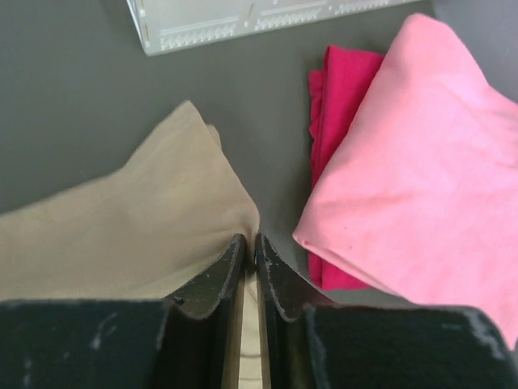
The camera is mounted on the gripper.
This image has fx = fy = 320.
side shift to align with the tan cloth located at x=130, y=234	Left 9 cm.
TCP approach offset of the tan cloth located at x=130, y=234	4 cm.
